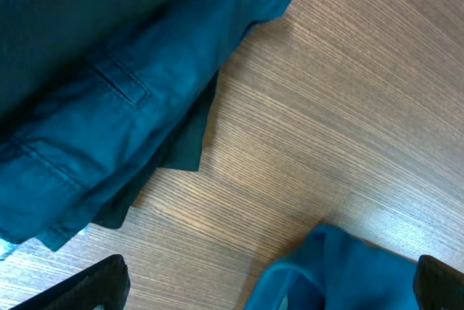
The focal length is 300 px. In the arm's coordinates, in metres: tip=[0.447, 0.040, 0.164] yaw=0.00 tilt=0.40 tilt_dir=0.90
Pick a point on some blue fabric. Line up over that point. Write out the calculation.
Blue fabric: at (58, 167)
Where the gripper would land: (222, 174)
Gap right in the image ≈ -0.094 m
Gap up in the image ≈ 0.022 m
Image right, in the arm's axes = (cos(yaw), sin(yaw)) = (cos(0.00), sin(0.00)) = (1.000, 0.000)
Image up, in the arm's axes = (-sin(yaw), cos(yaw)) = (0.000, 1.000)
Move = gap right × image right + gap up × image up = -0.094 × (1.000, 0.000) + 0.022 × (0.000, 1.000) = (-0.094, 0.022) m
Target = tip + move = (0.447, 0.040) + (-0.094, 0.022) = (0.353, 0.062) m
Length of the move = √((-0.094)² + 0.022²) = 0.097 m
Lined up already (within 0.02 m)? 0.097 ≥ 0.02, so no
